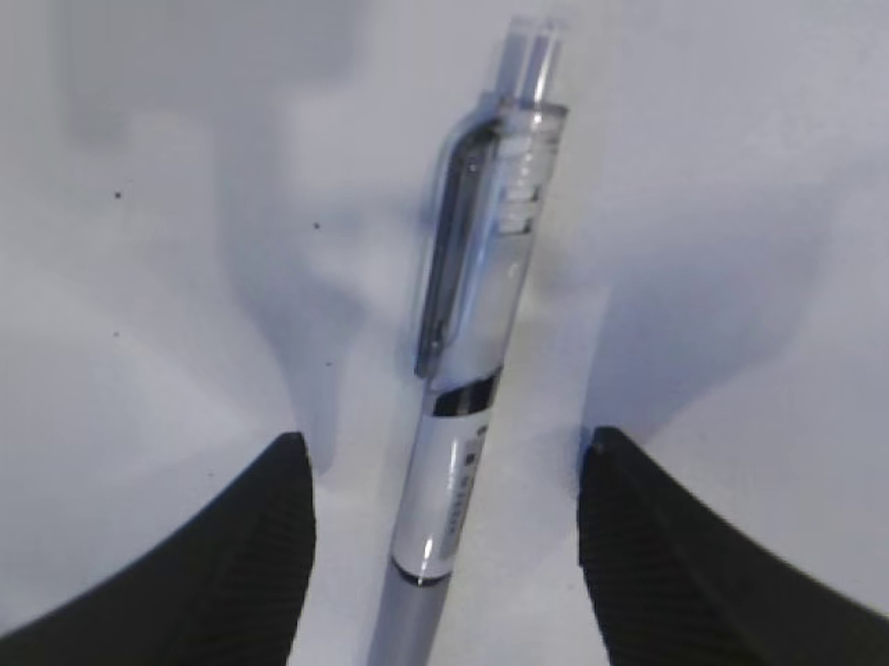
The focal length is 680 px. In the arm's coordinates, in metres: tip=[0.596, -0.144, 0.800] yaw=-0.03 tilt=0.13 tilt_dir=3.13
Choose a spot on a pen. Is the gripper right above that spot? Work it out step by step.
Pen: at (497, 172)
Going straight down, the gripper lands at: (440, 448)
Error right in the picture ≈ 0.009 m
Error up in the picture ≈ 0.049 m
Picture right, in the arm's axes = (cos(yaw), sin(yaw)) = (cos(-0.03), sin(-0.03)) = (1.000, -0.030)
Picture up, in the arm's axes = (-sin(yaw), cos(yaw)) = (0.030, 1.000)
Move = error right × picture right + error up × picture up = 0.009 × (1.000, -0.030) + 0.049 × (0.030, 1.000) = (0.010, 0.049) m
Goal = tip + move = (0.596, -0.144) + (0.010, 0.049) = (0.606, -0.095) m
Distance to move = √(0.010² + 0.049²) = 0.050 m
Lined up (within 0.02 m)? 0.050 ≥ 0.02, so no
